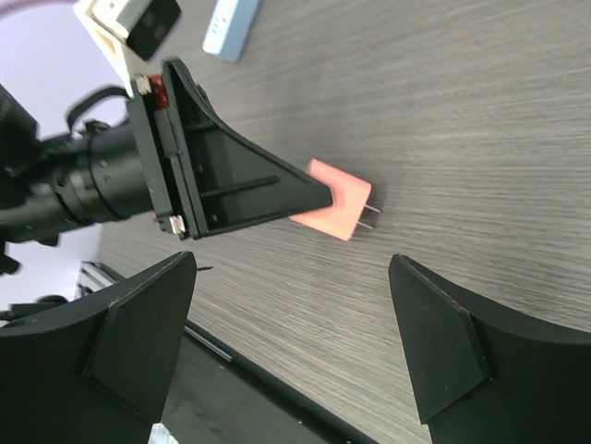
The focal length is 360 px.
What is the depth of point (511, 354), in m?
0.067
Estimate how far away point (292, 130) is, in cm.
32.8
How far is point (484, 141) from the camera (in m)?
0.208
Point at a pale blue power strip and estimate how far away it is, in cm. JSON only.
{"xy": [233, 18], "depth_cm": 38.2}
